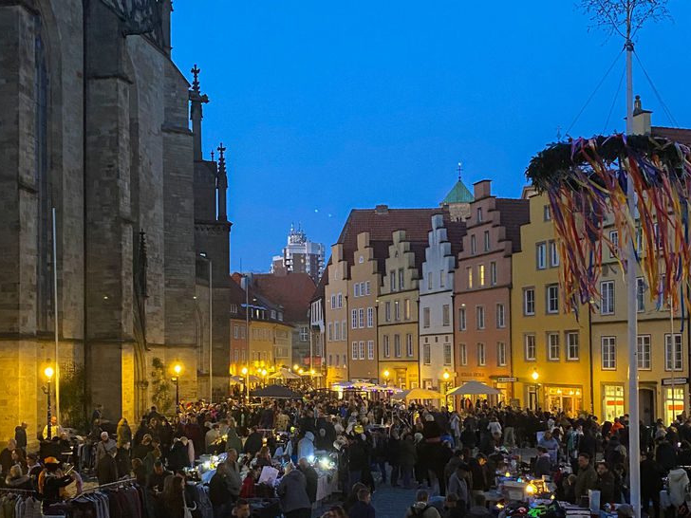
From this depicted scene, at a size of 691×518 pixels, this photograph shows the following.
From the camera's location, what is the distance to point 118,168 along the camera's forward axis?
3354 cm

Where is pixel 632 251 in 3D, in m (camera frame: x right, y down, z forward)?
(3.64, -0.09, 14.20)

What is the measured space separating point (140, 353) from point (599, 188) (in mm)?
25442

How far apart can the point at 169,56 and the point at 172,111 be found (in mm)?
2325

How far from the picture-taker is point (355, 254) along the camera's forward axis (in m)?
68.0

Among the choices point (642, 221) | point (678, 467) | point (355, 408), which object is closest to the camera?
point (642, 221)

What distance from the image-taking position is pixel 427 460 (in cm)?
2098

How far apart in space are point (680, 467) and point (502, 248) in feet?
93.2

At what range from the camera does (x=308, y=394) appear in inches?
2039

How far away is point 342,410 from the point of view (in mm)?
39273

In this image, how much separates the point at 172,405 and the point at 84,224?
32.8 feet

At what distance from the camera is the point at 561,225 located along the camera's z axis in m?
14.7

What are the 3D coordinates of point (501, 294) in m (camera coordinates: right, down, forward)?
(6.54, 1.49, 46.69)

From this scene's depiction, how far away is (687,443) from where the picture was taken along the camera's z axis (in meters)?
20.5

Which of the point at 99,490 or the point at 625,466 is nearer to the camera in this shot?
the point at 99,490

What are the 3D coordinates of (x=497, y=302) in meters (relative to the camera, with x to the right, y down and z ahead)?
(6.44, 1.83, 47.12)

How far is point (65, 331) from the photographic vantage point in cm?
3150

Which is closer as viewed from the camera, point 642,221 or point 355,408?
point 642,221

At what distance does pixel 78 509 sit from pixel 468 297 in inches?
1504

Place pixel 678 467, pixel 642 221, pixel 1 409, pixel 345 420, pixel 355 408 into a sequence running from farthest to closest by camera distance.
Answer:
1. pixel 355 408
2. pixel 345 420
3. pixel 1 409
4. pixel 678 467
5. pixel 642 221

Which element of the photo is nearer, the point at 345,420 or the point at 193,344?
the point at 345,420

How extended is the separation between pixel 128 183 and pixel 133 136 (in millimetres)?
5278

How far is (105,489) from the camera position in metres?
14.2
